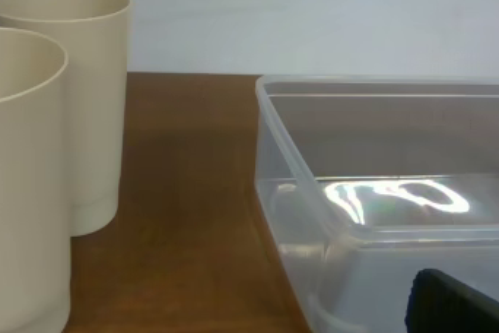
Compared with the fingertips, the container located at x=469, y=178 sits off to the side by 270 mm right.
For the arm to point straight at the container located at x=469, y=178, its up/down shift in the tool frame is 167 mm down.
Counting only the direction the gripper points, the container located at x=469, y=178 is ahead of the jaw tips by 312 mm.
